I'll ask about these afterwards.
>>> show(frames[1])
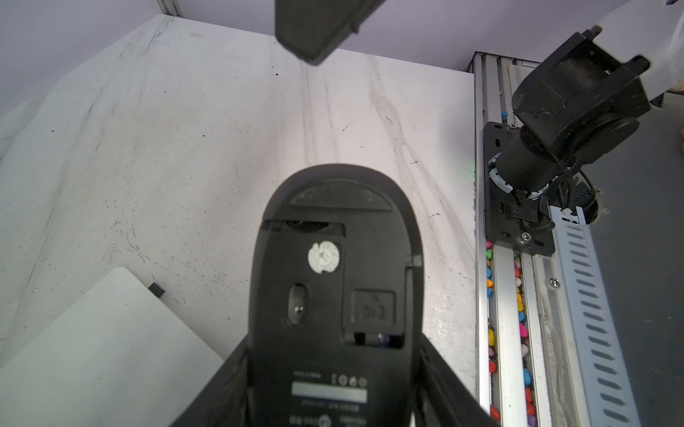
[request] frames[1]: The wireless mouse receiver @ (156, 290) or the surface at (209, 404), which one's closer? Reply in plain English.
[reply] The surface at (209, 404), by the look of it.
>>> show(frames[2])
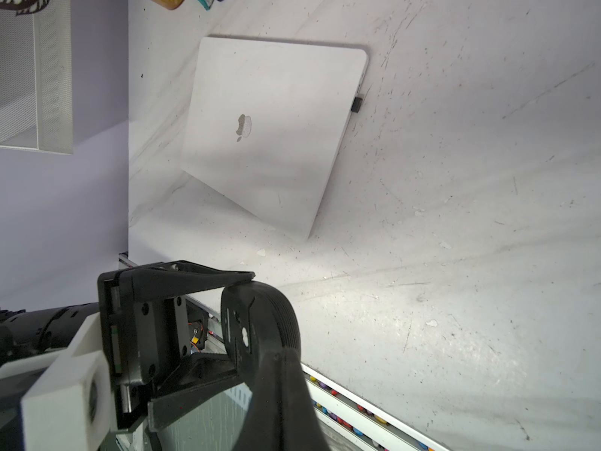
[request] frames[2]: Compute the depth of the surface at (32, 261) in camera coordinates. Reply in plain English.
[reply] Looks like 51.6cm.
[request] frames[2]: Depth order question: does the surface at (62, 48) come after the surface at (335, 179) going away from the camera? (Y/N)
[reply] Y.
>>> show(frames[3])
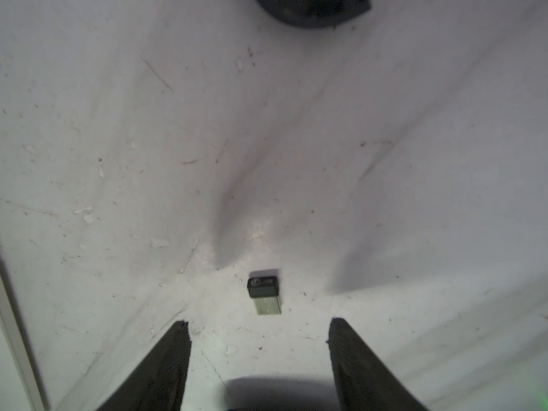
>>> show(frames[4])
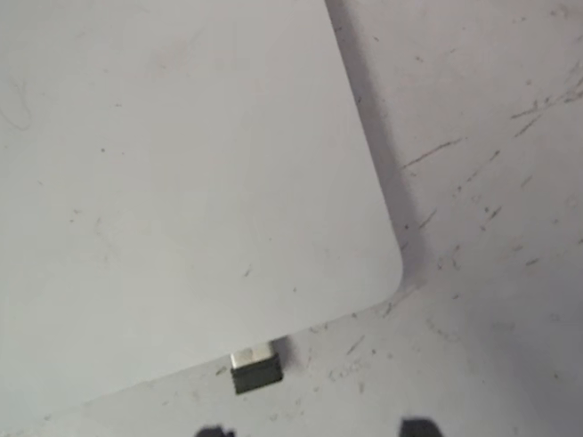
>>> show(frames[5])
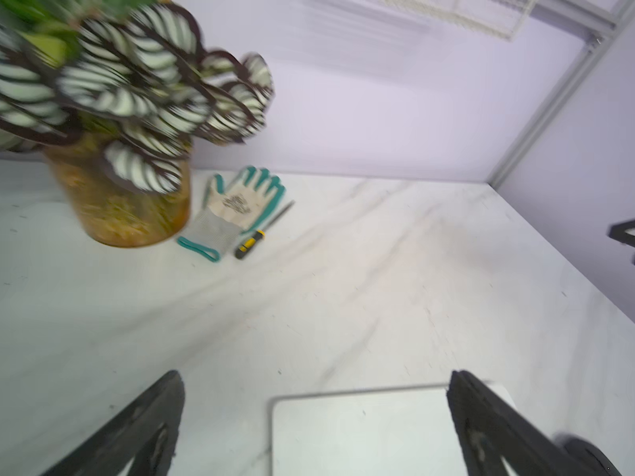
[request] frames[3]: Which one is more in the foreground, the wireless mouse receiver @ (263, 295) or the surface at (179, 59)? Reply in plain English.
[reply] Closer: the surface at (179, 59)
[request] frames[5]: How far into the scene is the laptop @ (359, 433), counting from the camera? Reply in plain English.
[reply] The camera is 27.2cm from the laptop @ (359, 433).
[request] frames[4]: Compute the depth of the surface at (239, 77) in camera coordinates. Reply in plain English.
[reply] It's 17.7cm away.
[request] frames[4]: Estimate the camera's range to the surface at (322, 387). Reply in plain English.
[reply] Looks like 18.7cm.
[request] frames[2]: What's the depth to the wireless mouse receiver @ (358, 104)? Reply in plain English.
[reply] Estimated at 28.1cm.
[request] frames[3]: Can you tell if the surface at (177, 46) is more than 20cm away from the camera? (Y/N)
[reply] N.
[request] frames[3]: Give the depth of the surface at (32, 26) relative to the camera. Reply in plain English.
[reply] Somewhere near 7.5cm.
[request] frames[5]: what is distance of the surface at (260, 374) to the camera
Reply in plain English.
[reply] Somewhere near 29.7cm.
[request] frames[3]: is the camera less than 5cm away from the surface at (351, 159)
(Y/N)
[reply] N.
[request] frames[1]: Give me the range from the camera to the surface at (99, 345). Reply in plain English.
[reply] Roughly 21.2cm from the viewpoint.
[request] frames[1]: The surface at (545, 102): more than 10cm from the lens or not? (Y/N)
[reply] Y.
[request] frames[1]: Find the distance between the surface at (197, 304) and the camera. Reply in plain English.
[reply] 23.9cm.
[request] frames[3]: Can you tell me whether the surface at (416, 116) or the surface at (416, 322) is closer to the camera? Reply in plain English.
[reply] Looks like the surface at (416, 116).
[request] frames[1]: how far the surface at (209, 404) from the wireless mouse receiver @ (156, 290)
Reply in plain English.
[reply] Around 23.3cm, point to point.
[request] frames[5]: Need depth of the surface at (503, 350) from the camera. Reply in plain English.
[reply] About 39.8cm from the camera.
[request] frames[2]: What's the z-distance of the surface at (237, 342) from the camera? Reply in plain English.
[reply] Looks like 17.2cm.
